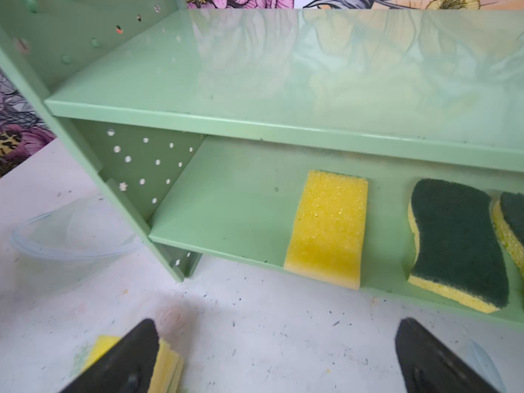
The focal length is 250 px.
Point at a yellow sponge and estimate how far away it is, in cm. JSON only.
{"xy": [324, 254], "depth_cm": 22.3}
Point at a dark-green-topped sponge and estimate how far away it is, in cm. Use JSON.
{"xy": [459, 266], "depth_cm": 20.6}
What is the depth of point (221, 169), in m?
0.333
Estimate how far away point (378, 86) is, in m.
0.146
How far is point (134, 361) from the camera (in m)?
0.077
